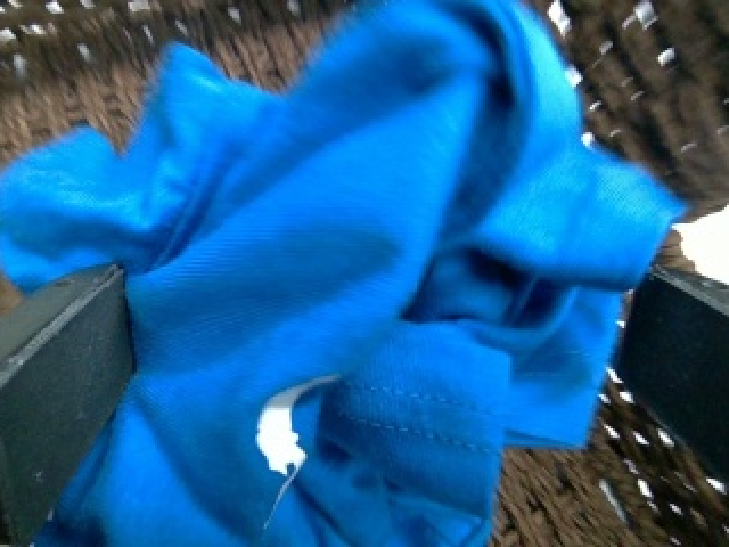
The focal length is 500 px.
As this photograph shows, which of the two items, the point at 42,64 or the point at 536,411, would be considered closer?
the point at 536,411

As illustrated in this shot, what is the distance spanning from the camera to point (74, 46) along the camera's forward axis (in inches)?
6.29

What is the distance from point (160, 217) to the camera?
8.6 cm

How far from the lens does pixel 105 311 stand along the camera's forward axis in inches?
3.03

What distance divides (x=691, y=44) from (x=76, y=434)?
14.7cm

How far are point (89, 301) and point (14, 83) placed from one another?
12.6 centimetres

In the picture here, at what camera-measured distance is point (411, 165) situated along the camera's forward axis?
73 mm

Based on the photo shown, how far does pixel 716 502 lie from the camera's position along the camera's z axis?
17.4 cm

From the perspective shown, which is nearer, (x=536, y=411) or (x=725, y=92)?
(x=536, y=411)

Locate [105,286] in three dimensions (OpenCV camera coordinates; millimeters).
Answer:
(-42, 2, 77)

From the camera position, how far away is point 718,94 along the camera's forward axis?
4.60 inches

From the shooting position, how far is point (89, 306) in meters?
0.07

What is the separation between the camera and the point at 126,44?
16.6 centimetres

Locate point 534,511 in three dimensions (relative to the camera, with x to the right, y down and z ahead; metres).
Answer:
(0.055, 0.077, 0.164)

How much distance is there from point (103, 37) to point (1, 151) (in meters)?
0.05

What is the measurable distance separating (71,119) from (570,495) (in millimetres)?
207

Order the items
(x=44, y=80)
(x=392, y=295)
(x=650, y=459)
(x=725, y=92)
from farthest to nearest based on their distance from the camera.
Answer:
1. (x=650, y=459)
2. (x=44, y=80)
3. (x=725, y=92)
4. (x=392, y=295)

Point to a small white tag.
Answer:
(281, 438)
